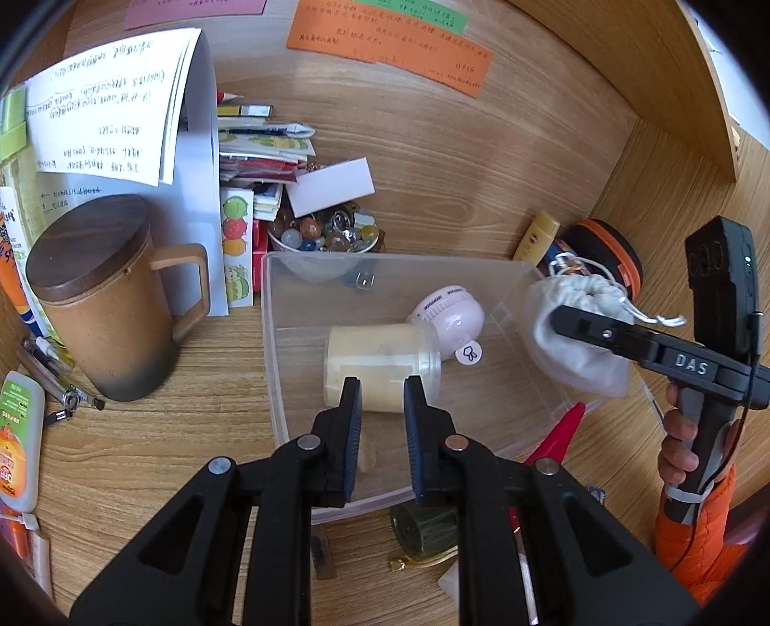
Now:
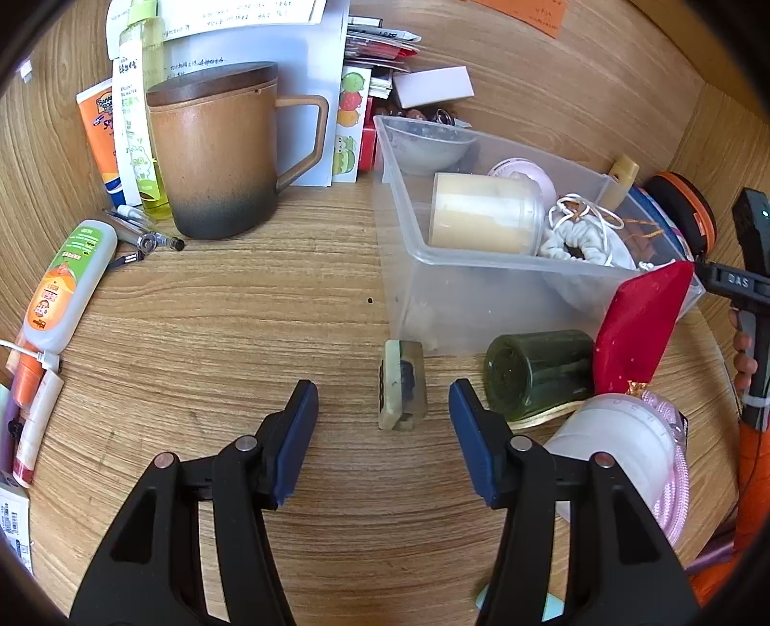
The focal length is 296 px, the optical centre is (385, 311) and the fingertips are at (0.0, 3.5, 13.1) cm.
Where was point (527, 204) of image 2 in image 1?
[421, 356]
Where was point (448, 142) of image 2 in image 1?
[344, 258]
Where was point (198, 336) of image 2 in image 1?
[143, 508]
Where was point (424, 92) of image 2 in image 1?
[318, 196]
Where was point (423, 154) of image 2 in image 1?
[319, 270]
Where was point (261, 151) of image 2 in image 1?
[148, 321]
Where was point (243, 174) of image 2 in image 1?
[137, 350]
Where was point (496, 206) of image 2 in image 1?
[389, 364]
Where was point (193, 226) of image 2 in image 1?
[107, 392]
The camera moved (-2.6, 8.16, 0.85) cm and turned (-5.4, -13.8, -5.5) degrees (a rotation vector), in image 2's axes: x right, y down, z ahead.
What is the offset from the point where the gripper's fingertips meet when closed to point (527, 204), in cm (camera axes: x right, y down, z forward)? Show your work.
Match in image 1: (421, 356)
Lens distortion: too large to triangulate
Depth by eye ≈ 15.0 cm
Right of the camera ≈ 8.3 cm
Down from the camera ≈ -6.2 cm
Offset = (right, down, depth) - fingertips = (8.3, -6.2, 15.0) - (0.0, 3.5, 13.1) = (8.3, -9.7, 1.9) cm
If I closed now, would that point be between the fingertips? no
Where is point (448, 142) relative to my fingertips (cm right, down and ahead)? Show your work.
Match in image 1: (344, 258)
Lens distortion: too large to triangulate
Depth by eye ≈ 20.1 cm
Right of the camera ≈ 5.0 cm
Down from the camera ≈ -13.2 cm
Offset = (right, down, depth) - fingertips = (5.0, -13.2, 20.1) - (0.0, 3.5, 13.1) = (5.0, -16.7, 7.0) cm
If I closed now, would that point be between the fingertips? no
